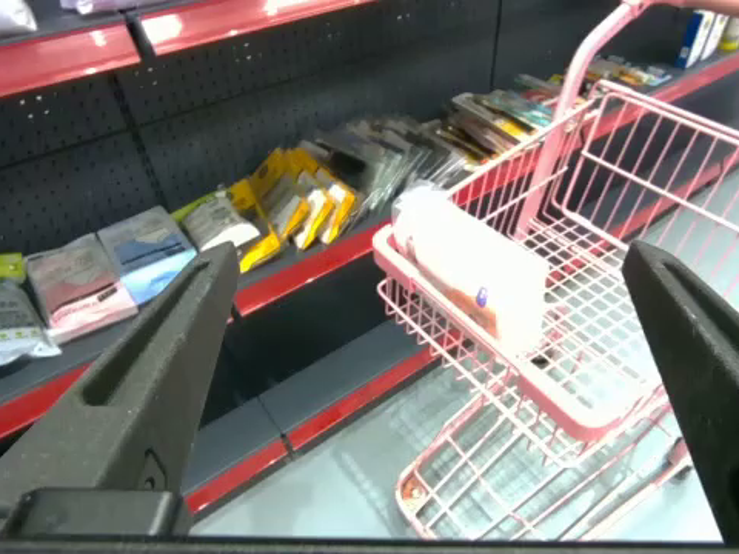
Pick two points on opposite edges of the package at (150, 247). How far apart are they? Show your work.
Real size ≈ 11.6 cm
Endpoints: (117, 270), (178, 230)
Size in pixels = √((178 − 117)² + (270 − 230)²) = 73 px
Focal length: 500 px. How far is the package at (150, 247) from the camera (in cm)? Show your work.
Distance from the camera = focal length × real size ÷ size in pixels = 500 × 11.6 ÷ 73 = 79.5 cm
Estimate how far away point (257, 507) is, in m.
1.077
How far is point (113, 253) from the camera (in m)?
0.829
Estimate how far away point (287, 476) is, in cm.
111.6
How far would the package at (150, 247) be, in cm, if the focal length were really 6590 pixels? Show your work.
Distance from the camera = focal length × real size ÷ size in pixels = 6590 × 11.6 ÷ 73 = 1047.2 cm
